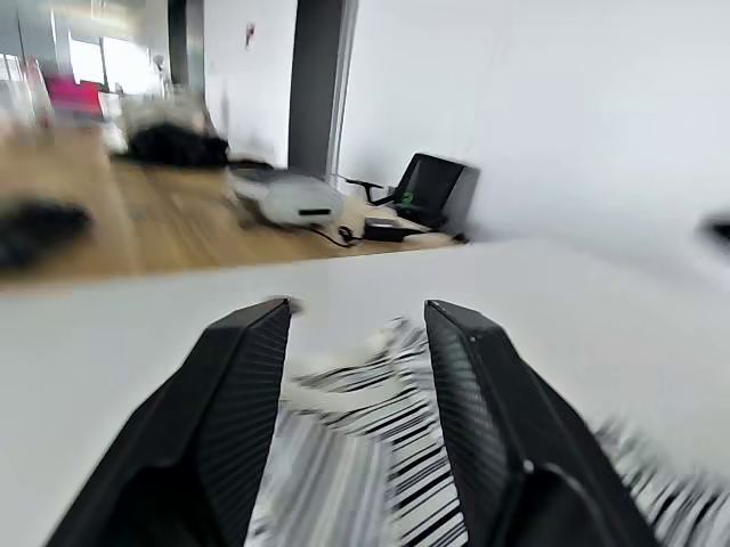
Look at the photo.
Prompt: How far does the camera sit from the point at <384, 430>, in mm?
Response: 266 mm

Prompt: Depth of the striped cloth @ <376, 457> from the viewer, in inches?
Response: 9.5 in

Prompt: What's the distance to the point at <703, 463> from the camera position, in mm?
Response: 290 mm

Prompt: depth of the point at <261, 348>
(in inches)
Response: 3.1 in

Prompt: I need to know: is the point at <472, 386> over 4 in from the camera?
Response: nope

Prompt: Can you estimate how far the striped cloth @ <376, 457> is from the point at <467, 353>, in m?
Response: 0.204 m

